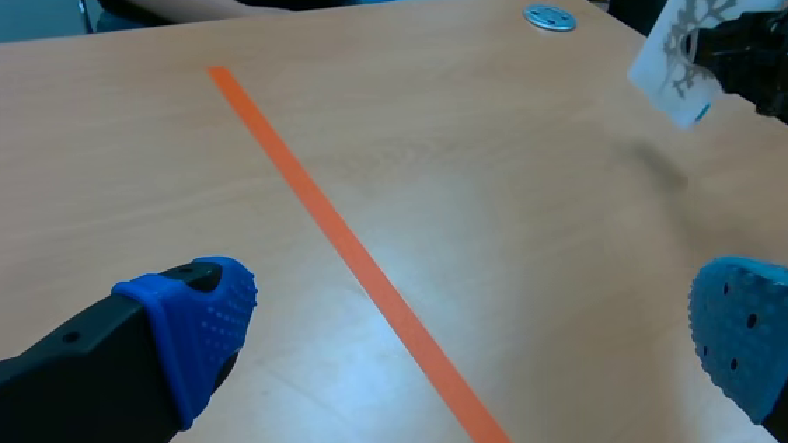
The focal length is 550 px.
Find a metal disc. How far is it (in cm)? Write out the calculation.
Pixel: (547, 17)
Edge pixels: (523, 11), (576, 24)
Span in the image = sqrt((576 - 523)^2 + (24 - 11)^2) = 55 px
True span ≈ 7.3 cm
Distance = focal length * true span / span in the image = 550 * 7.3 / 55 = 73.0 cm
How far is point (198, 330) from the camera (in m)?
0.092
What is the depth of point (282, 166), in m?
0.452
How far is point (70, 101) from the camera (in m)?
0.462
